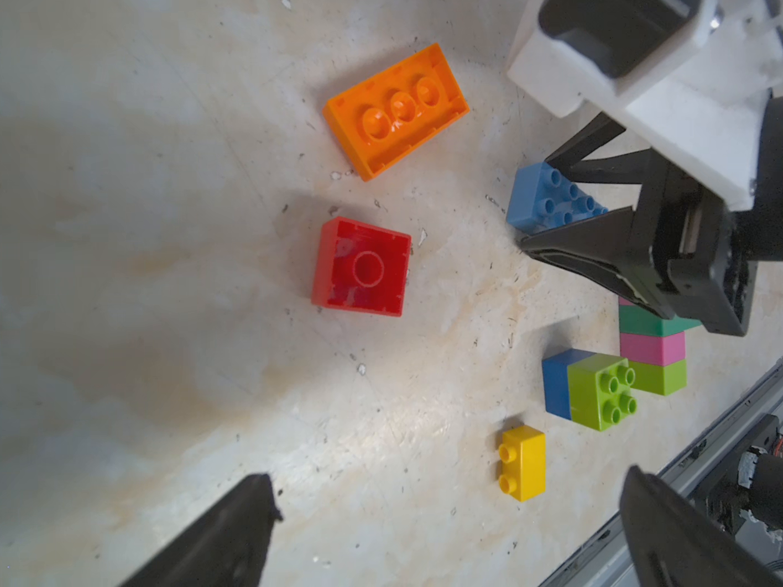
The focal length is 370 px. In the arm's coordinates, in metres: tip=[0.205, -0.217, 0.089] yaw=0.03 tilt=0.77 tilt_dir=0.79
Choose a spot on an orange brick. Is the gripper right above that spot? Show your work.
Orange brick: pixel (391, 111)
Where the gripper would land: (336, 408)
Offset right in the picture ≈ 0.017 m
Offset up in the picture ≈ 0.117 m
Picture right, in the arm's axes = (cos(yaw), sin(yaw)) = (cos(0.03), sin(0.03)) = (1.000, 0.030)
Picture up, in the arm's axes = (-sin(yaw), cos(yaw)) = (-0.030, 1.000)
Move = offset right × picture right + offset up × picture up = 0.017 × (1.000, 0.030) + 0.117 × (-0.030, 1.000) = (0.013, 0.118) m
Target = tip + move = (0.205, -0.217) + (0.013, 0.118) = (0.218, -0.099) m
Length of the move = √(0.013² + 0.118²) = 0.119 m
Lined up (within 0.02 m)? 0.119 ≥ 0.02, so no
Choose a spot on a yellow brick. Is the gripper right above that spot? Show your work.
Yellow brick: pixel (521, 450)
Where the gripper would land: (336, 408)
Offset right in the picture ≈ 0.094 m
Offset up in the picture ≈ -0.032 m
Picture right, in the arm's axes = (cos(yaw), sin(yaw)) = (cos(0.03), sin(0.03)) = (1.000, 0.030)
Picture up, in the arm's axes = (-sin(yaw), cos(yaw)) = (-0.030, 1.000)
Move = offset right × picture right + offset up × picture up = 0.094 × (1.000, 0.030) + (-0.032) × (-0.030, 1.000) = (0.095, -0.029) m
Target = tip + move = (0.205, -0.217) + (0.095, -0.029) = (0.300, -0.246) m
Length of the move = √(0.095² + (-0.029)²) = 0.099 m
Lined up (within 0.02 m)? 0.099 ≥ 0.02, so no
